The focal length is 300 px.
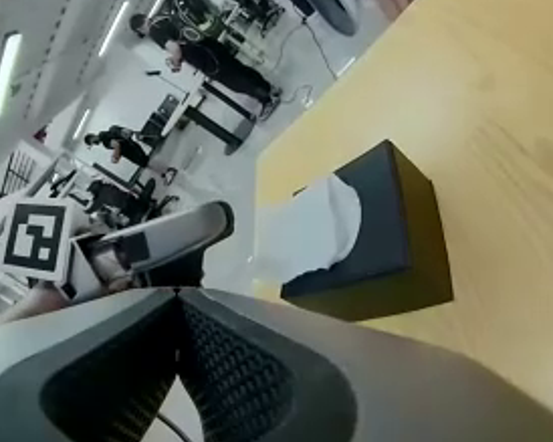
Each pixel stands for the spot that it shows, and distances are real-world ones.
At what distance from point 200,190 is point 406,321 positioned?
3.284m

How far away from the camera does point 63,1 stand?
98.12 inches

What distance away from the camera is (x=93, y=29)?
10.481 ft

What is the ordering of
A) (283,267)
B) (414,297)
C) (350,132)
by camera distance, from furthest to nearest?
(350,132), (283,267), (414,297)

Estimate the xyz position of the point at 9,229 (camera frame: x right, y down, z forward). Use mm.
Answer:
(-206, 20, 187)

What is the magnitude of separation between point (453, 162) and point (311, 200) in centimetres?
13.7

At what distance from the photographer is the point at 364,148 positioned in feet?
1.281

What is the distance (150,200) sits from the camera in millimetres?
3949

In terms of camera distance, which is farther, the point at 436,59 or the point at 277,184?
the point at 277,184

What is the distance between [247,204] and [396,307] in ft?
6.922

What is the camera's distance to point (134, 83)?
366.4 cm

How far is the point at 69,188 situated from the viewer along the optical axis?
12.163ft

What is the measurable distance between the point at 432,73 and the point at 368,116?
99 mm

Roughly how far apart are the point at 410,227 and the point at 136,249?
0.200m

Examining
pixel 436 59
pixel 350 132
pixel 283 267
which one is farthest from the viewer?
pixel 350 132

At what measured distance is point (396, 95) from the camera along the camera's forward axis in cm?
38.2

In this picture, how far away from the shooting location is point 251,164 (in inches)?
104.61

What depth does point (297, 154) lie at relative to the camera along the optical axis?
0.509 meters

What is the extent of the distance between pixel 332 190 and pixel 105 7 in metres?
4.749

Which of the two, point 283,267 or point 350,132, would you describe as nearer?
point 283,267

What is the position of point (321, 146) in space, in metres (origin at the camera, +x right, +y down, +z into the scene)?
(0.071, -0.109, 0.467)

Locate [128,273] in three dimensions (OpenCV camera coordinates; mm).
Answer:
(-109, 45, 220)
